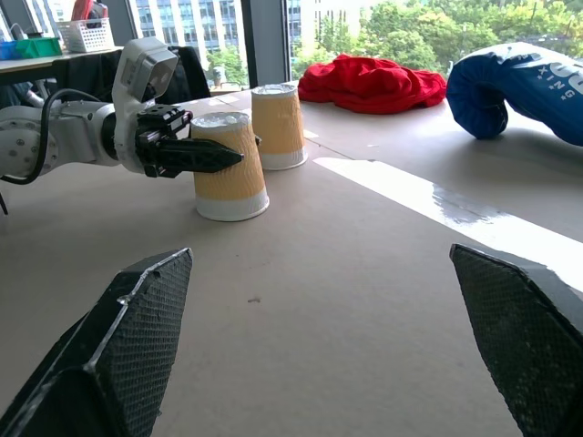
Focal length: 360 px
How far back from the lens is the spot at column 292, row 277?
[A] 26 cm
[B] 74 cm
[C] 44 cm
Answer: [A]
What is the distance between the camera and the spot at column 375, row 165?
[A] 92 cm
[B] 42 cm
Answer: [B]
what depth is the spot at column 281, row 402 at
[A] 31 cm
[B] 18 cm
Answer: [B]
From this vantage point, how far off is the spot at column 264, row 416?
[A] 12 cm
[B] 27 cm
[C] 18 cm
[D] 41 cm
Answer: [C]
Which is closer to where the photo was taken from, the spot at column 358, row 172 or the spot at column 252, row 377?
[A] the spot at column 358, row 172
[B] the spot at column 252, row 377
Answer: [B]
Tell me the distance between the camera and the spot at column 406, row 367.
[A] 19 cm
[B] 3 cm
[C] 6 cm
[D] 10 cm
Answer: [A]
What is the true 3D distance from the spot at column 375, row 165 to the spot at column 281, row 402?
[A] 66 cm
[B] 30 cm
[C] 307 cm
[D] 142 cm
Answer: [B]
